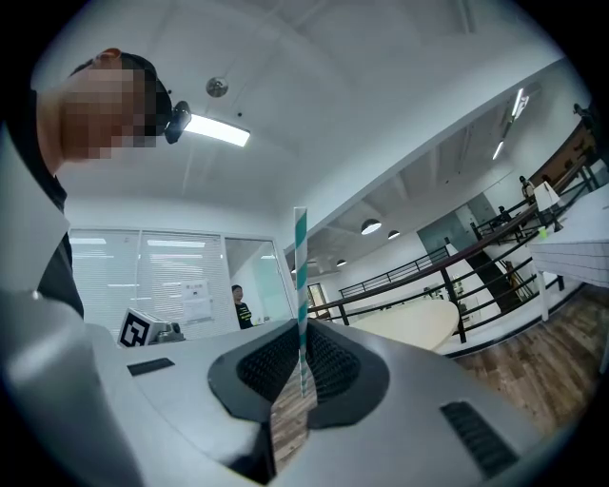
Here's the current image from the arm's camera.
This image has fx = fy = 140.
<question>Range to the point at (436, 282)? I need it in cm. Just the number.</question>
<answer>493.9</answer>
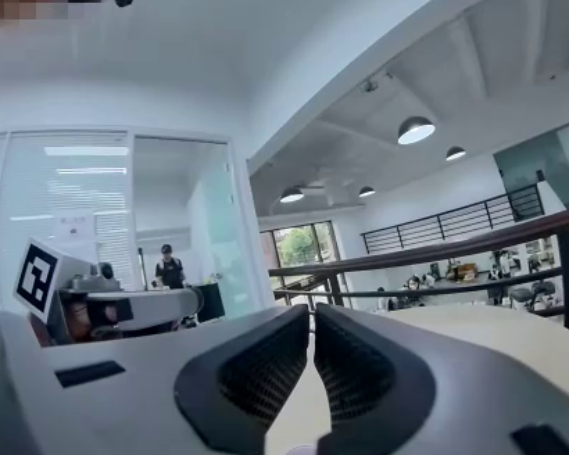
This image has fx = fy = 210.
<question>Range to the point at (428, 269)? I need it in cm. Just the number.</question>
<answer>688.2</answer>
